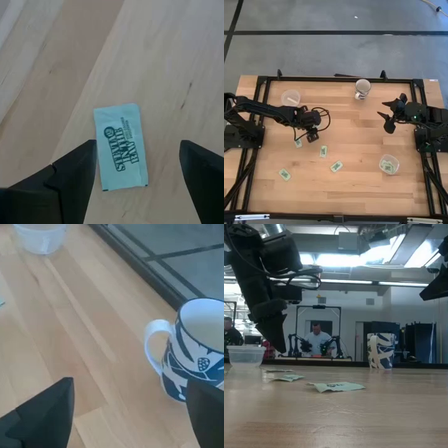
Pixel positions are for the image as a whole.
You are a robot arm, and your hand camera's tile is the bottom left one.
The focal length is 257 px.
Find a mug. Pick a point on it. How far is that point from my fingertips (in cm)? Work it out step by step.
Where the fingertips would meet: at (130, 397), depth: about 10.9 cm
Mug: at (205, 349), depth: about 24.1 cm
Forward = object depth - fingertip depth = 24.1 - 10.9 = 13.2 cm
Right of the fingertips: about 8.4 cm
Down from the fingertips: about -2.2 cm
Straight-line distance = sqrt(forward^2 + right^2 + down^2) = sqrt(13.2^2 + 8.4^2 + (-2.2)^2) = 15.8 cm
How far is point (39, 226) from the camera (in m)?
0.54
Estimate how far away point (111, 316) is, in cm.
41.8
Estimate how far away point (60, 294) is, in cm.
43.8
